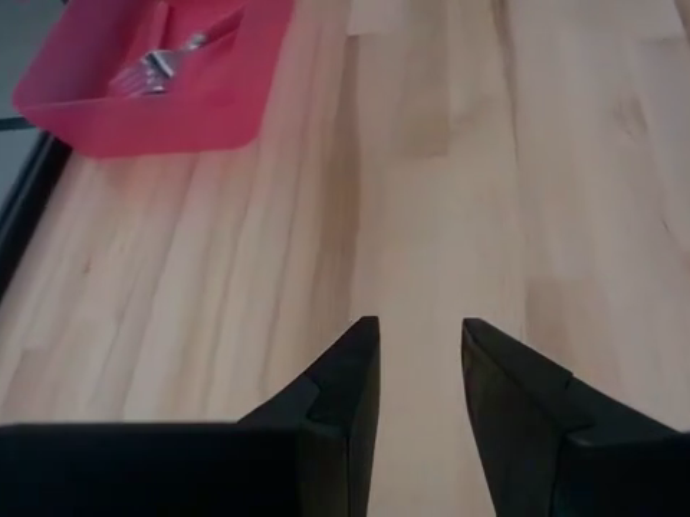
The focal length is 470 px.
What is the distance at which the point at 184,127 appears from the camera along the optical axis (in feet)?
1.239

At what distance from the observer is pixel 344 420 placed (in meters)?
0.060

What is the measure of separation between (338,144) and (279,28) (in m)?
0.152

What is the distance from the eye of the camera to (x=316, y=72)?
41.8 cm

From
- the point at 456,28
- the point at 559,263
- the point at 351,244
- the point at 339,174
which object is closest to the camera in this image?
the point at 559,263

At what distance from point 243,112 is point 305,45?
11.6 centimetres

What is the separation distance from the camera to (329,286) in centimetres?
31.2

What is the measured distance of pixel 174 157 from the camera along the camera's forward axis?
0.409 m

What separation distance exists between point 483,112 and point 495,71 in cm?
4.6

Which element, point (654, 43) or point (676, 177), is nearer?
point (676, 177)

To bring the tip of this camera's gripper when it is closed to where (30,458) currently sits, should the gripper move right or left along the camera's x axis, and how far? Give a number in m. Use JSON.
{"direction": "left", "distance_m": 0.045}

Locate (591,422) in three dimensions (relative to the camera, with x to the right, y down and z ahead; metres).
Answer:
(0.033, 0.022, 0.058)

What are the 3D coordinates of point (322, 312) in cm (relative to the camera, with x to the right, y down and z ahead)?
(-1.4, 3.5, 30.4)

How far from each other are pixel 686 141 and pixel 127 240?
41.4 cm

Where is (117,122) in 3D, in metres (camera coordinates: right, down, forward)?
(-0.177, -0.106, 0.380)

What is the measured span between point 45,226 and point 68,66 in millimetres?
145

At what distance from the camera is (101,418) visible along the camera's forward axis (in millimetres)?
308

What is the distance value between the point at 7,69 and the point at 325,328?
2540mm

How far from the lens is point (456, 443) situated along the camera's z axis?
0.246 meters

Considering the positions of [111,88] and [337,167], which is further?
[111,88]

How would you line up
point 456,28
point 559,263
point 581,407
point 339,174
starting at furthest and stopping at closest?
point 456,28, point 339,174, point 559,263, point 581,407

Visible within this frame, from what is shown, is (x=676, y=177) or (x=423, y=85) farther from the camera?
(x=423, y=85)

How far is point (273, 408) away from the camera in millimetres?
65

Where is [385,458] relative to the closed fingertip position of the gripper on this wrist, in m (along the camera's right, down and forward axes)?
(0.002, 0.089, 0.144)

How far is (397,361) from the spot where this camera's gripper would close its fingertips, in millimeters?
173

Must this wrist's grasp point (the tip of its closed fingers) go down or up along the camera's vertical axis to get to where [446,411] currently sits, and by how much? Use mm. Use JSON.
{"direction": "down", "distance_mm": 66}

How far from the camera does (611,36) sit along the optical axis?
13.99 inches
